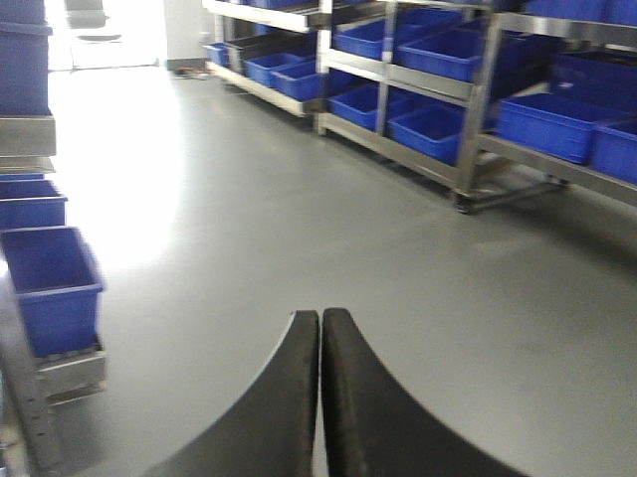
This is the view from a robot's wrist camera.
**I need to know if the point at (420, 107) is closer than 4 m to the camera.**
yes

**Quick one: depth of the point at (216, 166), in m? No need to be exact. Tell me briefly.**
Around 3.0 m.

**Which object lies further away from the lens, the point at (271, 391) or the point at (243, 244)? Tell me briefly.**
The point at (243, 244).

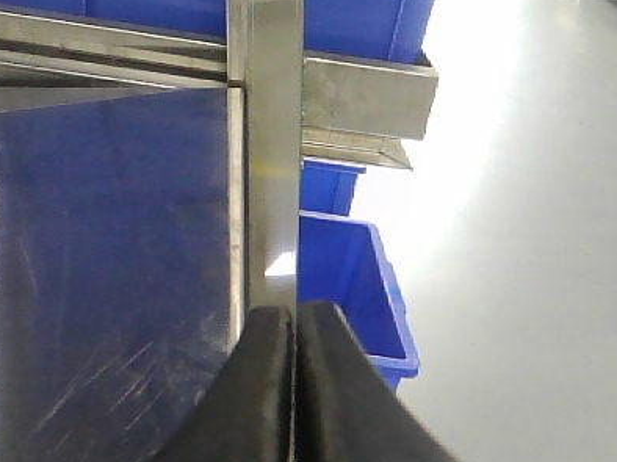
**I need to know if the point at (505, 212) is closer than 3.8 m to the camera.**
yes

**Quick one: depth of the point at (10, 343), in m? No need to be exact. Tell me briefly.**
Around 0.4 m.

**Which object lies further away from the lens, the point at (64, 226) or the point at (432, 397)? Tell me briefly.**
The point at (432, 397).

